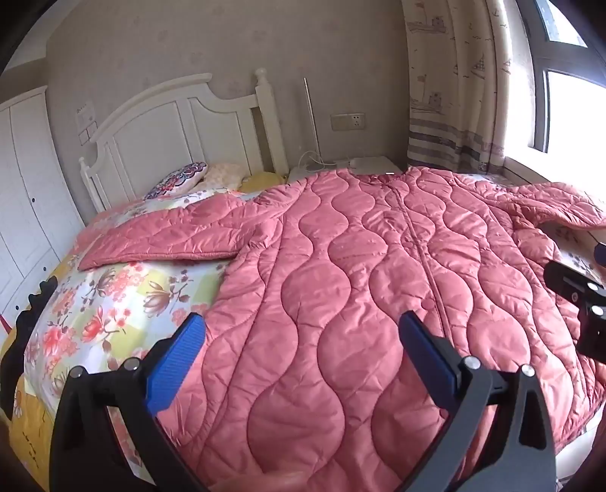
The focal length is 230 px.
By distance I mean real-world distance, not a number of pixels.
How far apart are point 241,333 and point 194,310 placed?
10.7 cm

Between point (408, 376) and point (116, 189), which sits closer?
point (408, 376)

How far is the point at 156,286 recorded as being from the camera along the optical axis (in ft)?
1.047

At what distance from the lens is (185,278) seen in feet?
1.093

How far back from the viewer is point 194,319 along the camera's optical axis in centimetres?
9.9

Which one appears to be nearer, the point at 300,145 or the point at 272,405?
the point at 272,405

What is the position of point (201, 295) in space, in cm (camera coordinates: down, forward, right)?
(6.6, 29.8, -13.9)

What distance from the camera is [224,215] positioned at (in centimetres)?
39.6

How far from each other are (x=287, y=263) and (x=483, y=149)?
25.81 inches

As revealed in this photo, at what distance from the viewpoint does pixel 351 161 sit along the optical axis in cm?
107.4

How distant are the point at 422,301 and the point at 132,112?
167.3 centimetres

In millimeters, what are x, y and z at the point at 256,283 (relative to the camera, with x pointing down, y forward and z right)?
(41, 260, -51)

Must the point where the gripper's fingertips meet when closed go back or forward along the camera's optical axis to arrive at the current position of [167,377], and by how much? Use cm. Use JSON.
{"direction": "back", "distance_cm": 6.3}

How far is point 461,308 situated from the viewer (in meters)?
0.176

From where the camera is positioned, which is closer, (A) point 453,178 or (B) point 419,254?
(B) point 419,254

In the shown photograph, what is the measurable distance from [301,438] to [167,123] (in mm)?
1485

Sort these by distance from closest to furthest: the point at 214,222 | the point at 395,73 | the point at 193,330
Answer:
the point at 193,330
the point at 214,222
the point at 395,73

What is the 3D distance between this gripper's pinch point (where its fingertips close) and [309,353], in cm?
7.3

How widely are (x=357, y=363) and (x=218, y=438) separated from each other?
0.423ft

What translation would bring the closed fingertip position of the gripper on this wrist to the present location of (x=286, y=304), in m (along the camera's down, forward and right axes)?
(0.022, 0.098, -0.015)

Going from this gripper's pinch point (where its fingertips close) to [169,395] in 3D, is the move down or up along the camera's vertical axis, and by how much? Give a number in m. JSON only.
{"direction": "down", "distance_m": 0.022}

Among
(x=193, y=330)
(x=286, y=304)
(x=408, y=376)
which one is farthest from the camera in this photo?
(x=286, y=304)

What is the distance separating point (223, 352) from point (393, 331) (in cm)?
15.4

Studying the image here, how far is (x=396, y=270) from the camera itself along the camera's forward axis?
23.7cm

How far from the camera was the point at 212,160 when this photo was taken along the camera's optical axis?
1.194 meters

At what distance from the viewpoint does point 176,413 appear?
5.66 inches

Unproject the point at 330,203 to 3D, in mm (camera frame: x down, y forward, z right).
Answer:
(-77, 399, 50)
